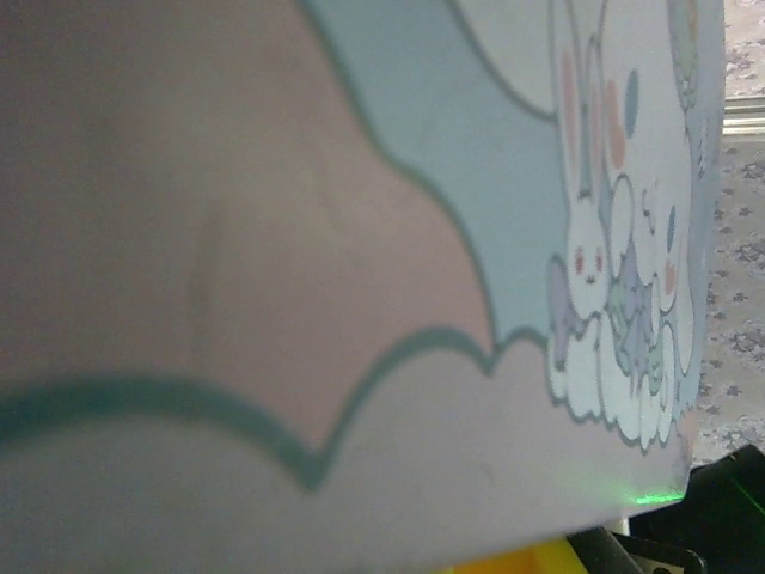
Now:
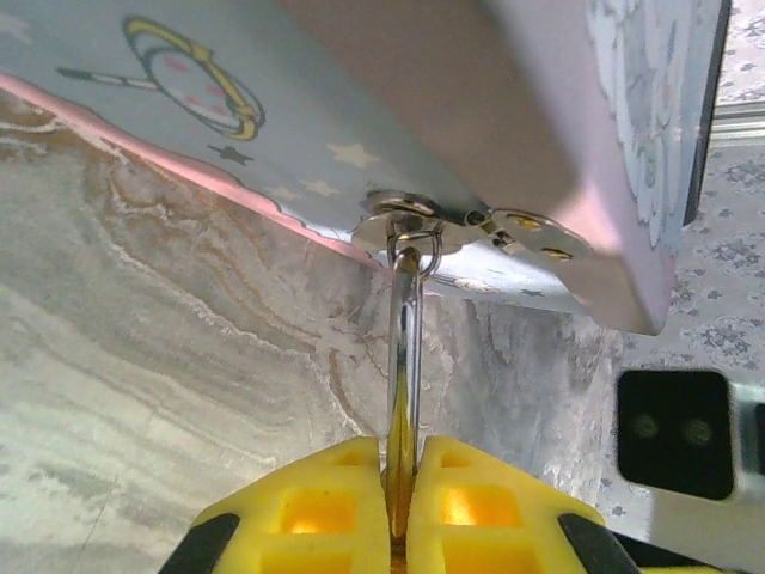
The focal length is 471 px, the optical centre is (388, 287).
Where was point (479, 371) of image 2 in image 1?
hidden
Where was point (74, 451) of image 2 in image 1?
out of view
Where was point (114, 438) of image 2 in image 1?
out of view
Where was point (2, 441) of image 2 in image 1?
out of view
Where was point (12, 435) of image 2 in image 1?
out of view
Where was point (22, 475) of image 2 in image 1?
out of view
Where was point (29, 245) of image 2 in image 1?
out of view
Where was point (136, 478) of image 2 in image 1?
out of view
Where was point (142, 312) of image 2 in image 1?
out of view
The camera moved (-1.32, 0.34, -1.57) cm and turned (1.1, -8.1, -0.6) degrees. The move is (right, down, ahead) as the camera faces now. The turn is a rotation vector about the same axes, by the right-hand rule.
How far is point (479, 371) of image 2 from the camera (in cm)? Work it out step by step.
Same point in image 1: hidden, so can't triangulate
Estimated depth ≈ 21.4 cm
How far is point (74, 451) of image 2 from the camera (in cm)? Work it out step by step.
Same point in image 1: out of view, so can't triangulate
Estimated depth ≈ 8.0 cm
